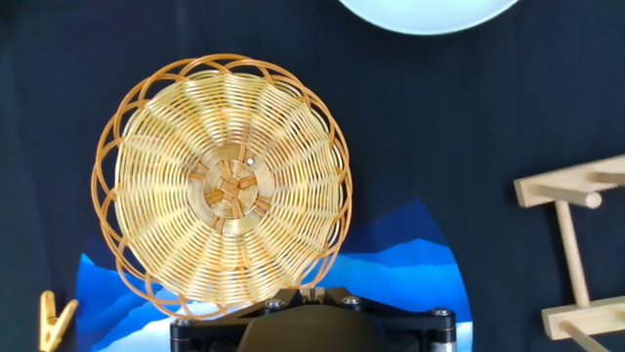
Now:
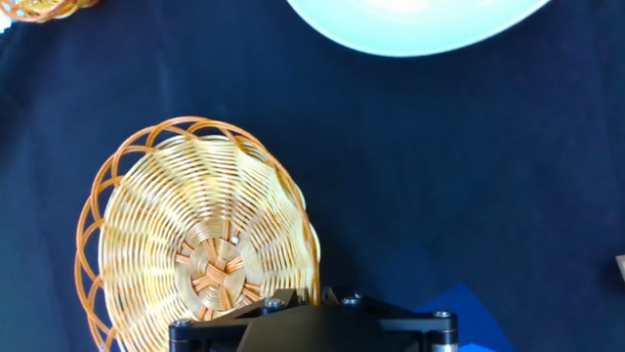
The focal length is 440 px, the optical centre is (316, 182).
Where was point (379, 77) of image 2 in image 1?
[376, 42]
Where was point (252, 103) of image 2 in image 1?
[267, 45]
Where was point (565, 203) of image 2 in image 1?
[489, 145]
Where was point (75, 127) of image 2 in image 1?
[73, 40]
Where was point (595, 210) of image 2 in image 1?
[506, 151]
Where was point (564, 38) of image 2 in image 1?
[502, 37]
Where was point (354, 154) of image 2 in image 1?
[349, 97]
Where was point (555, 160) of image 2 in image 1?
[486, 117]
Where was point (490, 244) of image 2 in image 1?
[439, 170]
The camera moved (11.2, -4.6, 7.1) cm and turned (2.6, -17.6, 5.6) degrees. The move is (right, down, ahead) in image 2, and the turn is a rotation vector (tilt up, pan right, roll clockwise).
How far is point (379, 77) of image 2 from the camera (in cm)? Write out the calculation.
Same point in image 1: (376, 42)
Lens distortion: small
With the camera's turn undone = (376, 42) rotated by (-2.6, 17.6, -5.6) degrees = (508, 40)
Parallax in x = 508 − 379 = 129 px
Pixels from centre = 508 − 316 = 192 px
Depth = (focal length × move right − pixels from centre × move ahead) / parallax = (440 × 11.2 − 192 × 7.1) / 129 = (4928 − 1363.2) / 129 = 3564.8 / 129 = 27.6 cm
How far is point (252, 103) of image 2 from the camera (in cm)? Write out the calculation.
Same point in image 1: (267, 45)
Lens distortion: small
With the camera's turn undone = (267, 45) rotated by (-2.6, 17.6, -5.6) degrees = (391, 64)
Parallax in x = 391 − 252 = 139 px
Pixels from centre = 391 − 316 = 75 px
Depth = (focal length × move right − pixels from centre × move ahead) / parallax = (440 × 11.2 − 75 × 7.1) / 139 = (4928 − 532.5) / 139 = 4395.5 / 139 = 31.6 cm
